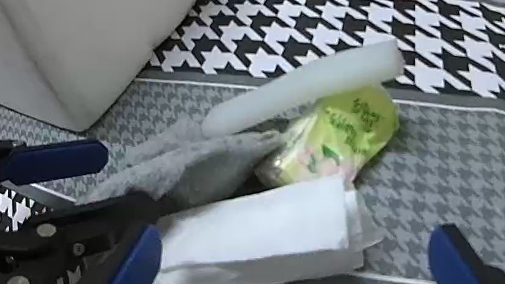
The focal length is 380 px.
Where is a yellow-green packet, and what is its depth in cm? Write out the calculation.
Position in the image: (343, 137)
Endpoints: (302, 116), (360, 171)
Size in pixels = sqrt((360 - 302)^2 + (171 - 116)^2) = 80 px
Real size ≈ 3.6 cm
Depth = focal length * real size / size in pixels = 380 * 3.6 / 80 = 17.1 cm
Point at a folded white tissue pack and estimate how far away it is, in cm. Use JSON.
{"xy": [257, 247], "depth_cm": 12.3}
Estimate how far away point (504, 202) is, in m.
0.154
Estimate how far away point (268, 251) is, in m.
0.121
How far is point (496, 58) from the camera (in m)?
0.222
